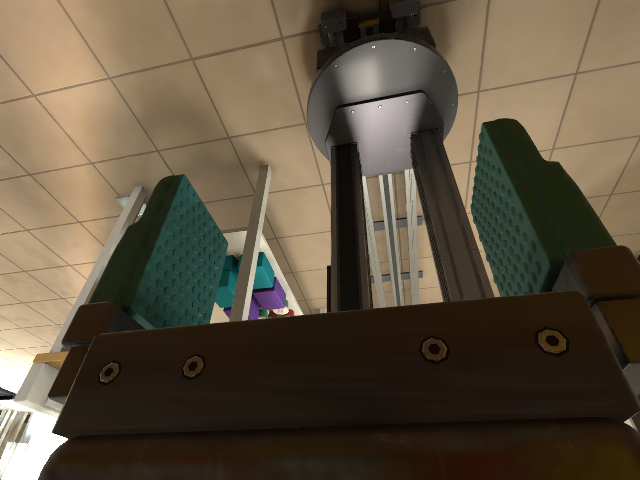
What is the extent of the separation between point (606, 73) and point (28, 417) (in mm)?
6101

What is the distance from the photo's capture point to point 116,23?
111.7 cm

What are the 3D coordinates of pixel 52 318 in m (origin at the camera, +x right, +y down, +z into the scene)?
(-1.865, 0.547, 2.565)

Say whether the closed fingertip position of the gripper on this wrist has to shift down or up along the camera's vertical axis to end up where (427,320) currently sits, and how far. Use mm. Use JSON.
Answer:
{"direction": "down", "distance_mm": 31}

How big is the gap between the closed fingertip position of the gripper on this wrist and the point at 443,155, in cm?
95.5

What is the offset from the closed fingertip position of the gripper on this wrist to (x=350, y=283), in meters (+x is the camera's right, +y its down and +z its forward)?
(0.061, 0.111, 0.669)

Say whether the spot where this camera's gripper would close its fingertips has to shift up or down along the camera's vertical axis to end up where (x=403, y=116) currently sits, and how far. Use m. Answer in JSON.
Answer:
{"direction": "up", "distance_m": 0.337}

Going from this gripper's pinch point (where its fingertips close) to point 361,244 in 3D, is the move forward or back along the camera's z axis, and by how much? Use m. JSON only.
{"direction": "forward", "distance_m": 0.733}

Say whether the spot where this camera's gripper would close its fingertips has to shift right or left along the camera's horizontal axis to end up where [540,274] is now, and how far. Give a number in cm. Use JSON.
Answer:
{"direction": "right", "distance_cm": 4.3}

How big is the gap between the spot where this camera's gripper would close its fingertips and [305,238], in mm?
1734

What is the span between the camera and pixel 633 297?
0.066m

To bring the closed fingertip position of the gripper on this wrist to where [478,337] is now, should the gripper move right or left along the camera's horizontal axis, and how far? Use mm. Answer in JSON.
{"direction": "right", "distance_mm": 21}

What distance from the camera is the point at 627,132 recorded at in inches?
53.84

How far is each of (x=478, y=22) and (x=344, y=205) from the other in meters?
0.705

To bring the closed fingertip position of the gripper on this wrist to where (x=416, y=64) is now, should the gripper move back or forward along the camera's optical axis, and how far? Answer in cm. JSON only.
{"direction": "forward", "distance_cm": 82.7}

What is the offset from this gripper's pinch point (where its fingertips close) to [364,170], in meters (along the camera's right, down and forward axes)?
(0.141, -0.211, 1.074)

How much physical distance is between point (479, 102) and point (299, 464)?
1.451 meters

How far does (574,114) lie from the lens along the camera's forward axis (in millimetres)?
1316

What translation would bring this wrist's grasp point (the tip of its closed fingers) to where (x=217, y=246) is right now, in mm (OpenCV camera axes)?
(-44, 19, 12)

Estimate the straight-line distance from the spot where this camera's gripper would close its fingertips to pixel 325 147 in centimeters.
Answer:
106.4
